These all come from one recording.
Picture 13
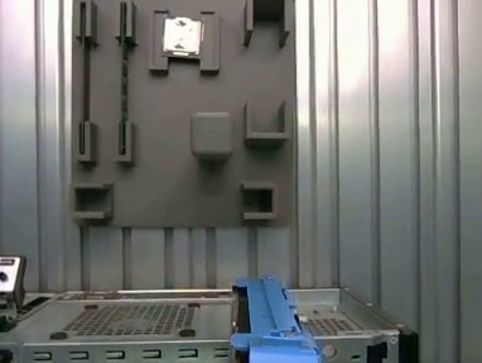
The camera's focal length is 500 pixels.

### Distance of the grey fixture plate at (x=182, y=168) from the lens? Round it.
46 centimetres

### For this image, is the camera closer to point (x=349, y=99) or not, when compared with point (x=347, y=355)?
no

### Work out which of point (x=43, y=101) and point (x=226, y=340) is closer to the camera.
point (x=226, y=340)

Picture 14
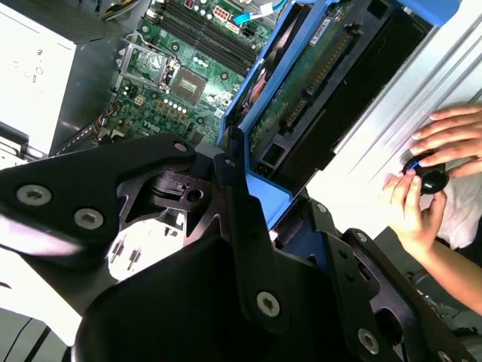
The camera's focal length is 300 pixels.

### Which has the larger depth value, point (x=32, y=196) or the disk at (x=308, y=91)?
the disk at (x=308, y=91)

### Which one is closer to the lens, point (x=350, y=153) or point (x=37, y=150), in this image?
point (x=37, y=150)

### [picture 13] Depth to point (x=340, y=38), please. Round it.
48 centimetres

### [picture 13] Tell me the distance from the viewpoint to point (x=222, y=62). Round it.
47 centimetres

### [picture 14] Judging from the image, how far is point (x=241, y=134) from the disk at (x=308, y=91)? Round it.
4 centimetres

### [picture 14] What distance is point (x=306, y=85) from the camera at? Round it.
12 centimetres

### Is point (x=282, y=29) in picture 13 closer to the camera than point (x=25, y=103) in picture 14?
no

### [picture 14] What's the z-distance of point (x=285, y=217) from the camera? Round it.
13 centimetres

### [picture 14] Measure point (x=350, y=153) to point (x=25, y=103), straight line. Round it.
44 centimetres

